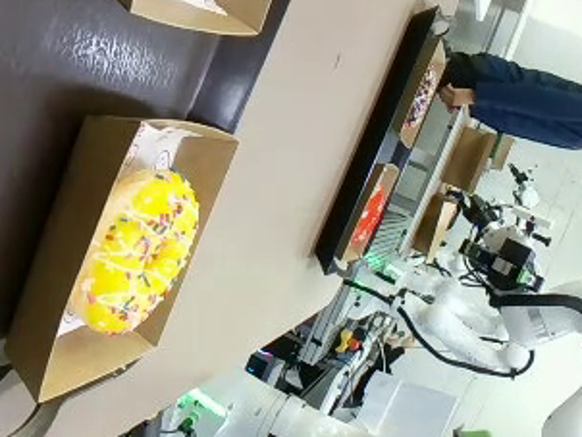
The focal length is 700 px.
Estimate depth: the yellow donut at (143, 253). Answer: 14.2 inches
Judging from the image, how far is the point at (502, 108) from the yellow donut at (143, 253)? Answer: 97.9 inches
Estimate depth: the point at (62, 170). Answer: 12.7 inches
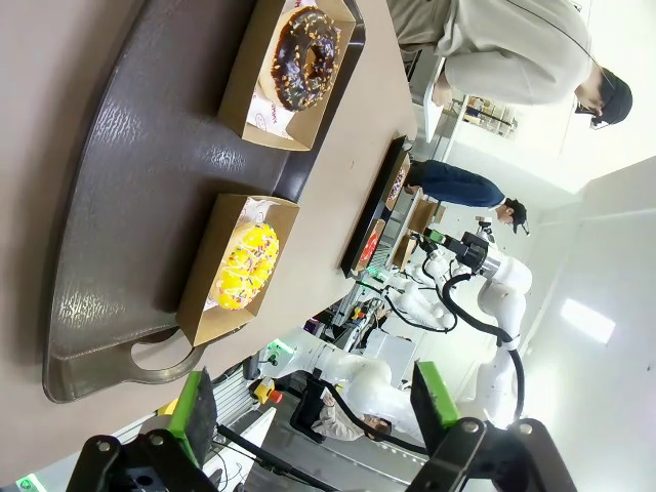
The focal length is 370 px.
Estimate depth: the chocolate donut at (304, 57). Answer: 10.9 inches
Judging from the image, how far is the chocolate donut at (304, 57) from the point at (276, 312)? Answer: 17.2 inches
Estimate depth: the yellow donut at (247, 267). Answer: 14.2 inches
